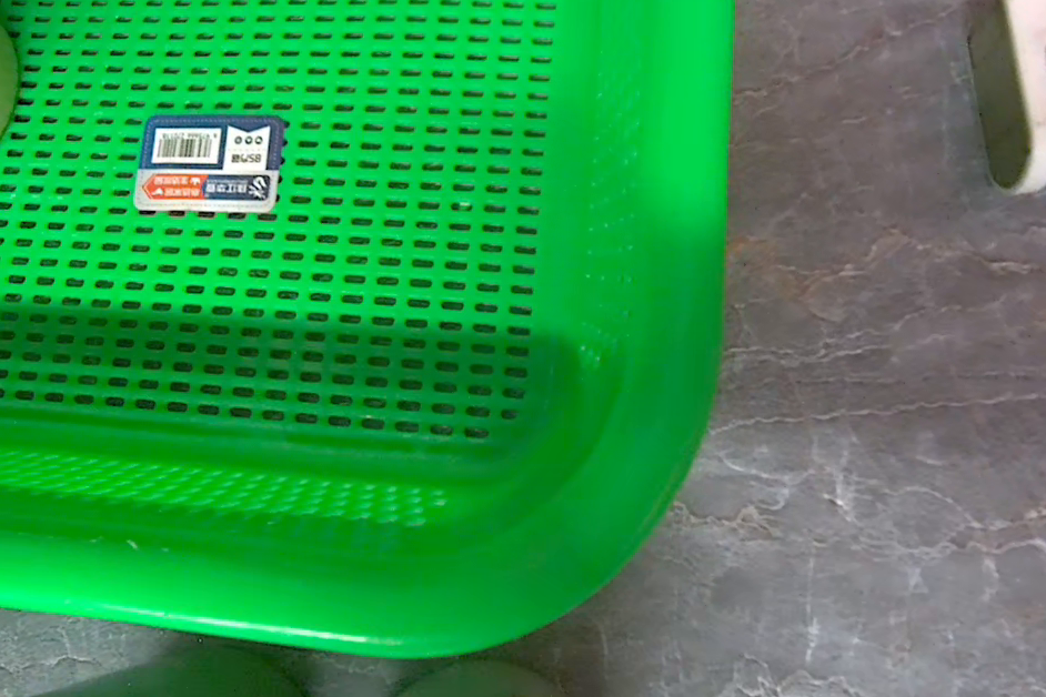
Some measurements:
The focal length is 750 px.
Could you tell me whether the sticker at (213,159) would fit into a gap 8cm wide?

yes

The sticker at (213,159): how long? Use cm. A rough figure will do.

6

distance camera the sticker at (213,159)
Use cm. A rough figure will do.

28

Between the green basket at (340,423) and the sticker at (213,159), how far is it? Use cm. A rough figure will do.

11

